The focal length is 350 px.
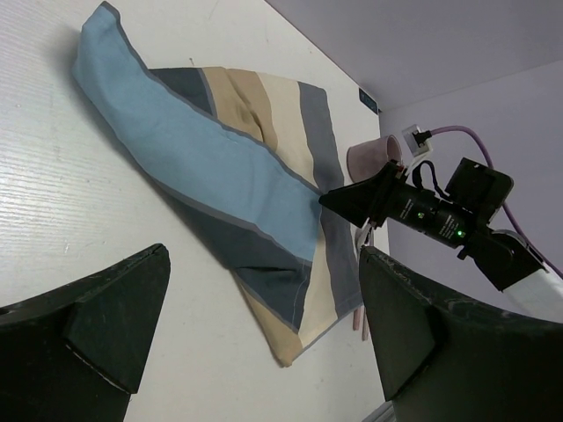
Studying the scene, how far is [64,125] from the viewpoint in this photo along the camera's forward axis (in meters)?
0.285

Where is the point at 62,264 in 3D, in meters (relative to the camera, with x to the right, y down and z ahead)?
(-0.169, 0.040, 0.272)

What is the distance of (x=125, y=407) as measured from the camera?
0.109m

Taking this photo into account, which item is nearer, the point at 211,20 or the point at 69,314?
the point at 69,314

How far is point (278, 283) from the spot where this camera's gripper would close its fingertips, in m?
0.327

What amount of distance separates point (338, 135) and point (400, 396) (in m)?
0.620

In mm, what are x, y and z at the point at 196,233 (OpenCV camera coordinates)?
(-86, 21, 380)

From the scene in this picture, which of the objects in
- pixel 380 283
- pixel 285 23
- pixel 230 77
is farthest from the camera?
pixel 285 23

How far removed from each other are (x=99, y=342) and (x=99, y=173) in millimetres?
248

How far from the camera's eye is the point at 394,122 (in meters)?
0.905

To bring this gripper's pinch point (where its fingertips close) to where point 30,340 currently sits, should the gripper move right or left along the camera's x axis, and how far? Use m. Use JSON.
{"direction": "left", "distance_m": 0.042}

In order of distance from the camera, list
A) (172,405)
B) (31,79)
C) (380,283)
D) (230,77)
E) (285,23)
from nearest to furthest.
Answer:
(380,283)
(31,79)
(172,405)
(230,77)
(285,23)

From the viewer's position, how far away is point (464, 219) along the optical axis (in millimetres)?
457

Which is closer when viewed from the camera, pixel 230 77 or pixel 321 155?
pixel 230 77

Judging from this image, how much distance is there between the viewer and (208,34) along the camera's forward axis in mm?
429

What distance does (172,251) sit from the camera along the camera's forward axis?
1.162 feet

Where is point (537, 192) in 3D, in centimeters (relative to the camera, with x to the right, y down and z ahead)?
(54.2, -4.6, 70.6)

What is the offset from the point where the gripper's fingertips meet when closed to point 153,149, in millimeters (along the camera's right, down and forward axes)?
(-105, -76, 165)

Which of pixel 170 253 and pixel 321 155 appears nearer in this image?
pixel 170 253

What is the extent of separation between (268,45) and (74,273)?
0.425m

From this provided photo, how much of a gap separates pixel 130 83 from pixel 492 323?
12.84 inches

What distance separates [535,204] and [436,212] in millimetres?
400

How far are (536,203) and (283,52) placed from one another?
0.597m

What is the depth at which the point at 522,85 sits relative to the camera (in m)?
0.739

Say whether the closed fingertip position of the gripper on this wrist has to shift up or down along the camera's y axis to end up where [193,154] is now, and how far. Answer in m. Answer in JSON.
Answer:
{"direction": "up", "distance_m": 0.077}

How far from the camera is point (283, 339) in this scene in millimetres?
471

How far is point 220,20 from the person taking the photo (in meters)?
0.448
